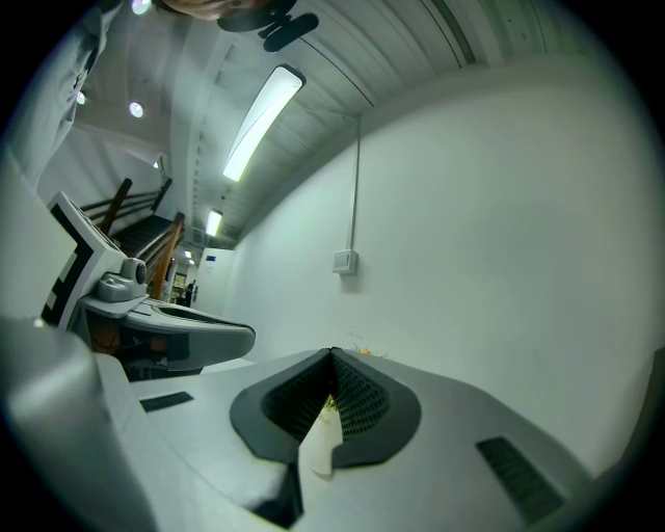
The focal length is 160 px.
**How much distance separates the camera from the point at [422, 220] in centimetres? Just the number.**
45

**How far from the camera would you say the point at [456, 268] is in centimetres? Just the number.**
35

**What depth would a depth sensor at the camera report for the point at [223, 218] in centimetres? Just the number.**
262

